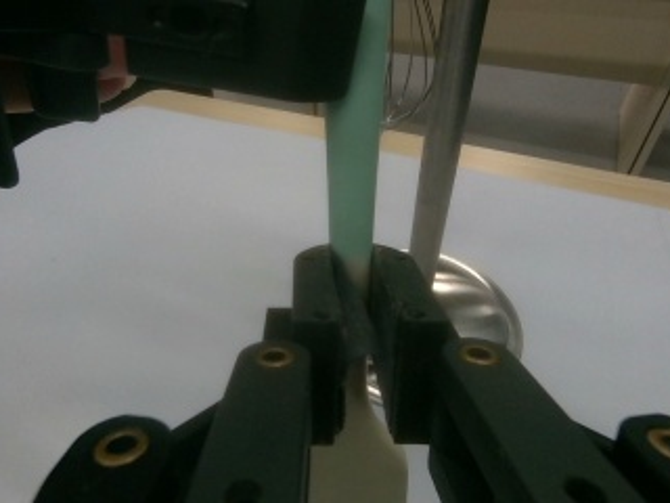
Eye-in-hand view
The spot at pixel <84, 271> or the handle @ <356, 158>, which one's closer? The handle @ <356, 158> is the nearer one.
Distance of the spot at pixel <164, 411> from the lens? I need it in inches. Roughly 10.9 in from the viewpoint.
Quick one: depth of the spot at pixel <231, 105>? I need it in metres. About 0.617 m from the camera.
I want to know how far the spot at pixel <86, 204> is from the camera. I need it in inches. I'd say 17.2 in.
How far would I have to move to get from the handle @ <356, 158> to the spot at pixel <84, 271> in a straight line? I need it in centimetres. My estimate is 36.0 cm.
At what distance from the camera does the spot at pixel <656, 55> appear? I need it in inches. 53.7 in.
